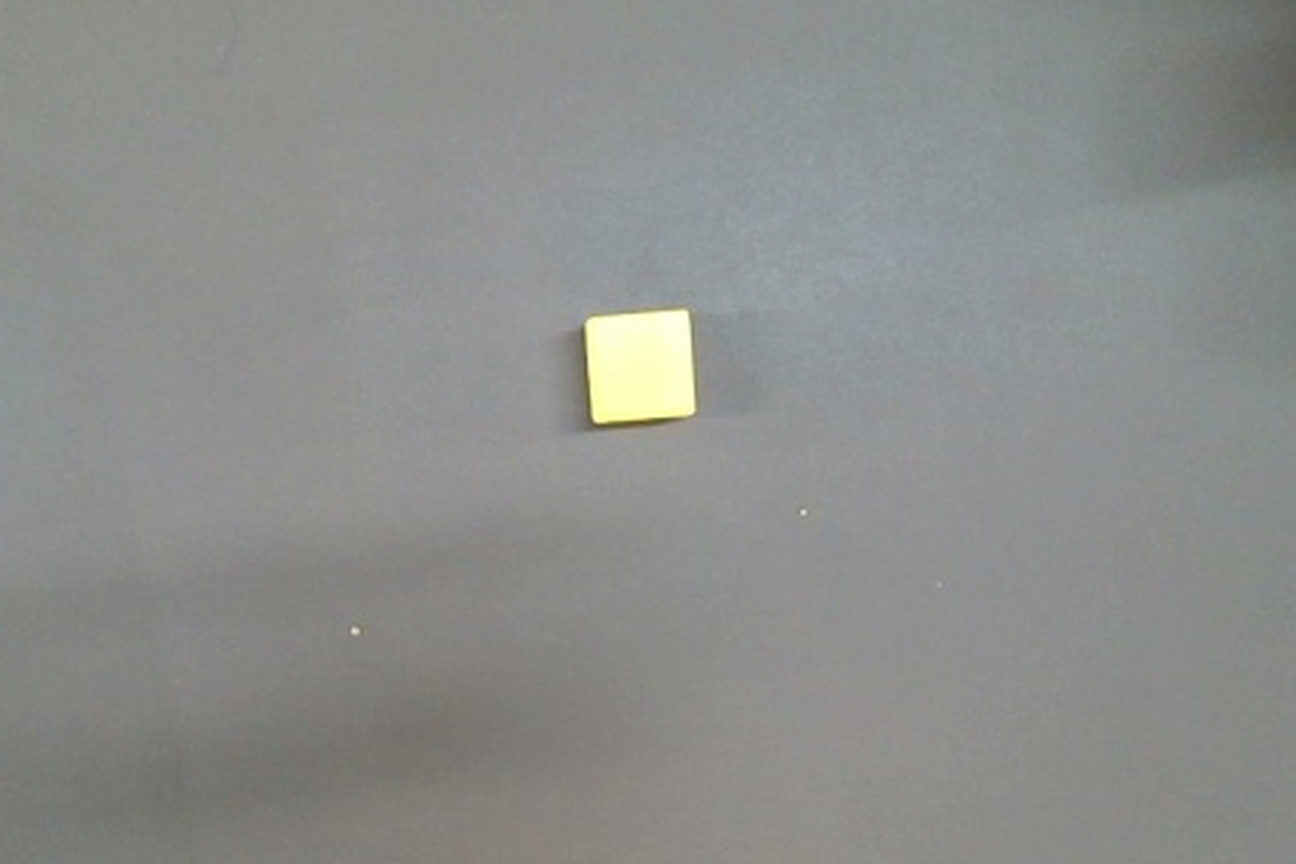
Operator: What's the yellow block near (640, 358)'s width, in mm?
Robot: 49
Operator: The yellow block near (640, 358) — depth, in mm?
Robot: 526
